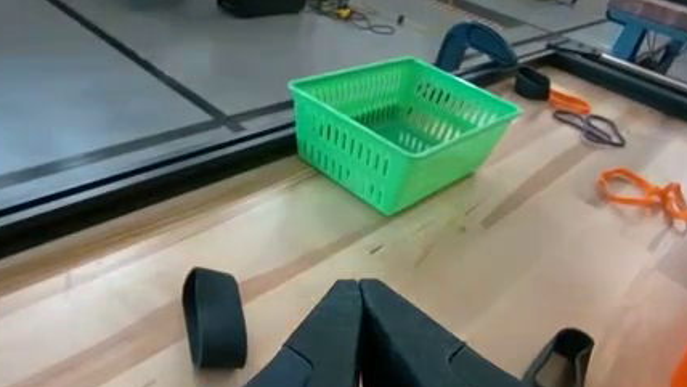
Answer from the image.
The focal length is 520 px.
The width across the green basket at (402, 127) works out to 170 millimetres.
